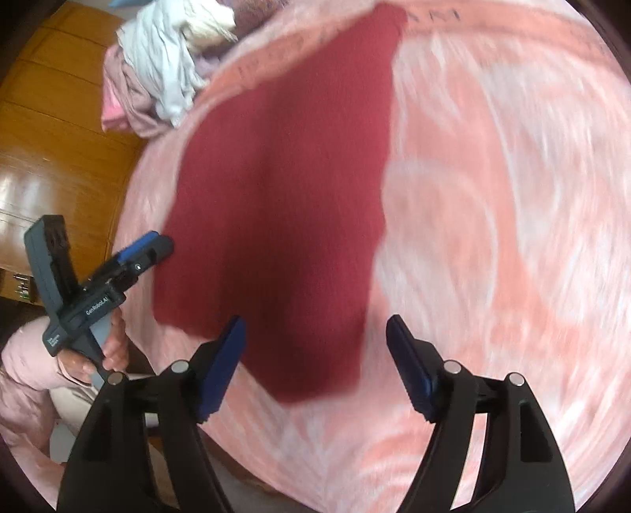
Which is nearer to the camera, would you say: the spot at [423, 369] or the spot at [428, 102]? the spot at [423, 369]
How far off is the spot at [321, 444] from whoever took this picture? 0.156m
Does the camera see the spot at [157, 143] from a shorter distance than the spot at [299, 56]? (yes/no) no
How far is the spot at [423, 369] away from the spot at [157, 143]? 0.841m
